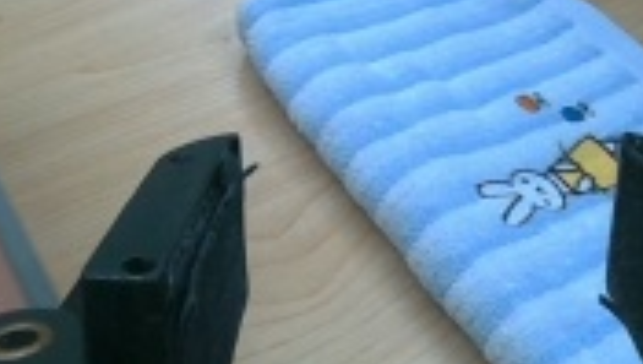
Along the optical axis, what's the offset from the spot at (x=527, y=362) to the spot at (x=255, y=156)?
6.9 cm

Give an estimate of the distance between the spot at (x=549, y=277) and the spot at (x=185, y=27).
18.3 cm

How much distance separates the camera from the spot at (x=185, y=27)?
33.1 cm

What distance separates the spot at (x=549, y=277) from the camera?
23.0 cm

